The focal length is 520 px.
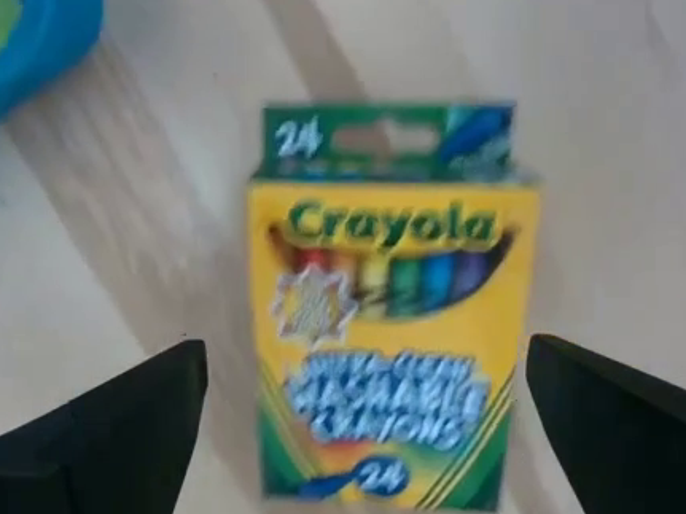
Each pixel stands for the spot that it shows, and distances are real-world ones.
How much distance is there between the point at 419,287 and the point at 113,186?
10.0 cm

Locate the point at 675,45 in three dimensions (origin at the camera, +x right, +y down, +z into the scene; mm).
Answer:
(86, -55, 139)

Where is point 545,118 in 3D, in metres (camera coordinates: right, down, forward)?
(0.055, -0.038, 0.145)

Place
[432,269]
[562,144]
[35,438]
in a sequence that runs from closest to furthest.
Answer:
[35,438] < [432,269] < [562,144]

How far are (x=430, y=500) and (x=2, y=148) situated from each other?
16.5 cm

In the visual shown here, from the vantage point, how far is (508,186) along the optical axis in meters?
0.119

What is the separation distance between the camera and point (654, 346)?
0.525 ft

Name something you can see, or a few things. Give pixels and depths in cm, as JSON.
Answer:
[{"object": "Crayola crayon box", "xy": [385, 304], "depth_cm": 12.4}]

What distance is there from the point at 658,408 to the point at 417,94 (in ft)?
0.331

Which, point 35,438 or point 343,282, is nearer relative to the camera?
point 35,438

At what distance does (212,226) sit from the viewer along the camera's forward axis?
0.159m

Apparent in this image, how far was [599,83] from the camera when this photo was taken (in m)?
0.142

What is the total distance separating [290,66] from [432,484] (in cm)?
12.0

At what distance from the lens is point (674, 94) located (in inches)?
5.59

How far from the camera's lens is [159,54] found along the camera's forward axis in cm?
14.7

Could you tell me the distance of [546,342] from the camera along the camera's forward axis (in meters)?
0.104

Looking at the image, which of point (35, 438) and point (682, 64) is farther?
point (682, 64)

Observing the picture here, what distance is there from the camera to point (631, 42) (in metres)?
0.139
